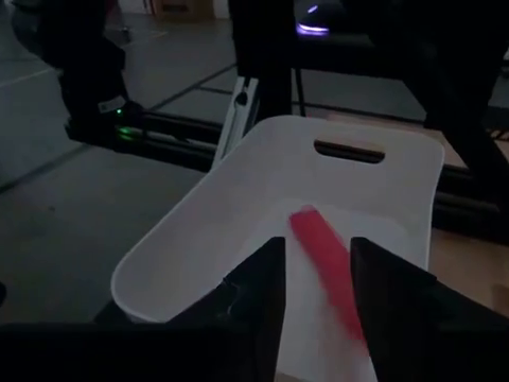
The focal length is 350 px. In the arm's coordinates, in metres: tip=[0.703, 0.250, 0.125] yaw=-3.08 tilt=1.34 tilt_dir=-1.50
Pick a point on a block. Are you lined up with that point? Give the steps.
Block: at (326, 266)
Spot straight below the gripper: below the image
Gap right in the image ~ 0.011 m
Gap up in the image ~ 0.088 m
Image right, in the arm's axes = (cos(yaw), sin(yaw)) = (cos(-3.08), sin(-3.08)) = (-0.998, -0.062)
Image up, in the arm's axes = (-sin(yaw), cos(yaw)) = (0.062, -0.998)
Move = gap right * image right + gap up * image up = 0.011 * (-0.998, -0.062) + 0.088 * (0.062, -0.998) = (-0.006, -0.089) m
Goal = tip + move = (0.703, 0.250) + (-0.006, -0.089) = (0.697, 0.161) m
Distance to move = sqrt((-0.006)**2 + (-0.089)**2) = 0.089 m
Lined up (within 0.02 m)? 0.089 >= 0.02, so no
